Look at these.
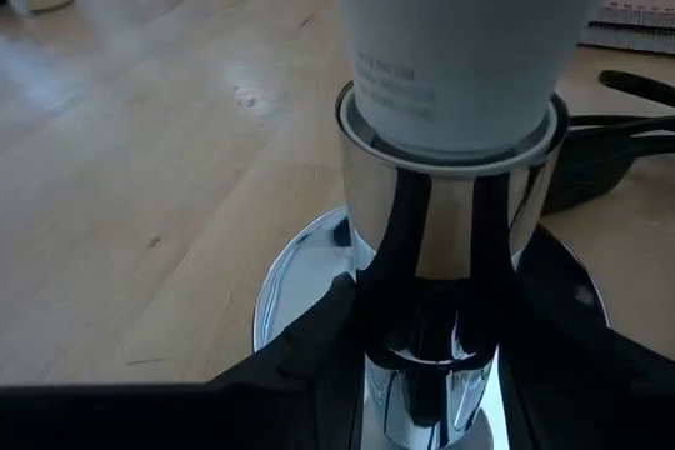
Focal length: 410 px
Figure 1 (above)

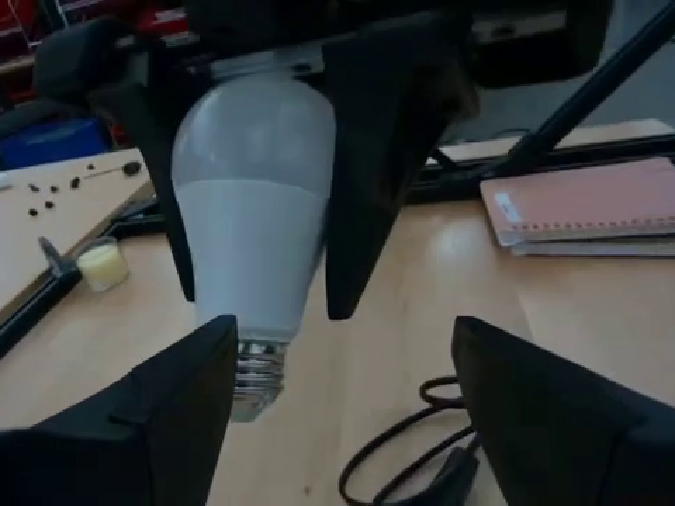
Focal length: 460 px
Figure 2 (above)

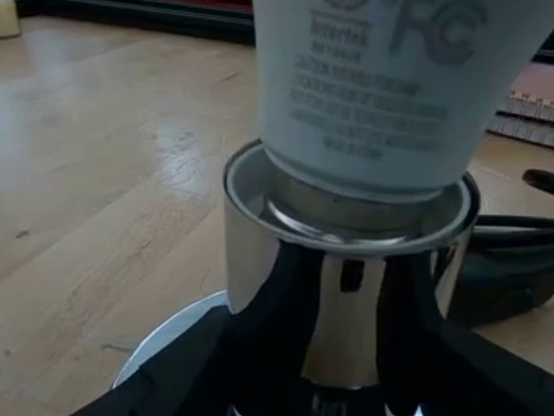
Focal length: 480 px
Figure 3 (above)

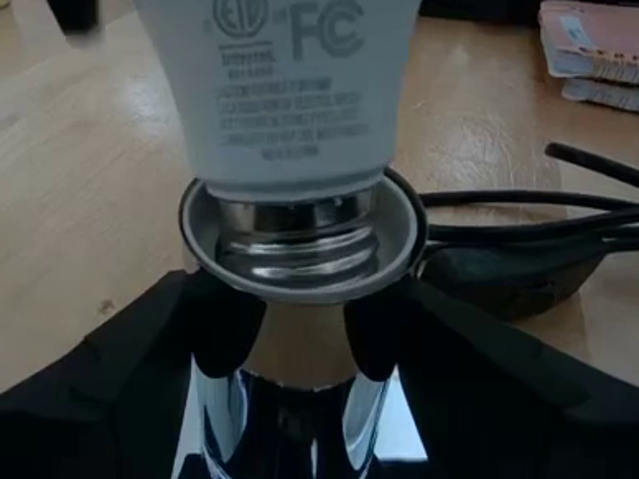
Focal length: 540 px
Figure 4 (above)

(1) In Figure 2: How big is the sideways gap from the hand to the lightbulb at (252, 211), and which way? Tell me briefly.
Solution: Estimate: 2.5 cm to the left.
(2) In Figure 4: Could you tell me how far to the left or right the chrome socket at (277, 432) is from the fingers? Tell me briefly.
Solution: Estimate: 0.3 cm to the left.
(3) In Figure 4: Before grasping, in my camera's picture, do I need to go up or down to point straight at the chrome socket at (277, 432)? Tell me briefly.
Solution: Down.
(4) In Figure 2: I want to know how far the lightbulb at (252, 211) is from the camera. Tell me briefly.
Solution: 13.1 cm.
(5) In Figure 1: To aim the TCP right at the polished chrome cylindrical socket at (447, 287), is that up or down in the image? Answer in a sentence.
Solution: It's up.
